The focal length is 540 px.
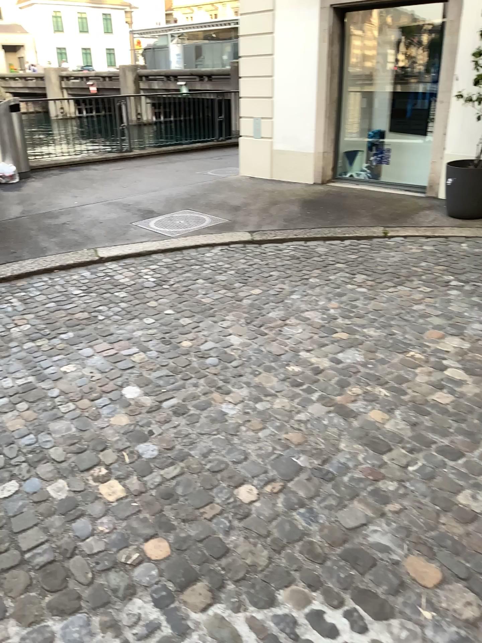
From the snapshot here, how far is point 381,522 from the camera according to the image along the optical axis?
1889 millimetres

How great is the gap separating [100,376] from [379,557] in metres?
1.82

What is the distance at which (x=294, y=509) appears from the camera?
1967mm

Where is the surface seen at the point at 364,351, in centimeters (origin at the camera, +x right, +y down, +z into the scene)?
(70, 18, 310)

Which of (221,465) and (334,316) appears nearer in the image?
(221,465)

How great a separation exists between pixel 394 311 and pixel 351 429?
4.66ft

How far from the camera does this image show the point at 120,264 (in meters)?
4.97

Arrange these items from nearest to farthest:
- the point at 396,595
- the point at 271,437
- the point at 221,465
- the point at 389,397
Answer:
the point at 396,595 < the point at 221,465 < the point at 271,437 < the point at 389,397

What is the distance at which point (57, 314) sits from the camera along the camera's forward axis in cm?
394

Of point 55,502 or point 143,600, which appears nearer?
point 143,600

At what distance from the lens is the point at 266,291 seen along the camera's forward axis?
4082mm

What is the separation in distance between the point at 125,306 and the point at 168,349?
2.85 ft

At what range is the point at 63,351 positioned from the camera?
3.33 meters

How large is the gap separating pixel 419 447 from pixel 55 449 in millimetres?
1591

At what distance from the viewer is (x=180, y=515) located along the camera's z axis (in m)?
1.98

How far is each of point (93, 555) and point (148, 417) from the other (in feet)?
2.74

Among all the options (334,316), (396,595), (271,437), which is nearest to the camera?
(396,595)

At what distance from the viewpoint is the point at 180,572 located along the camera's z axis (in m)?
1.74

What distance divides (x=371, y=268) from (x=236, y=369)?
6.42 feet

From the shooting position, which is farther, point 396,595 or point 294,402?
point 294,402

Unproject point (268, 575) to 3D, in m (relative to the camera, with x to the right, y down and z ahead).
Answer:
(0.08, 0.82, 1.71)

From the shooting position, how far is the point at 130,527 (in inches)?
76.2

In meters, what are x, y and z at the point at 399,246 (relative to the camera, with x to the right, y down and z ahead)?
(1.46, -0.68, 4.98)
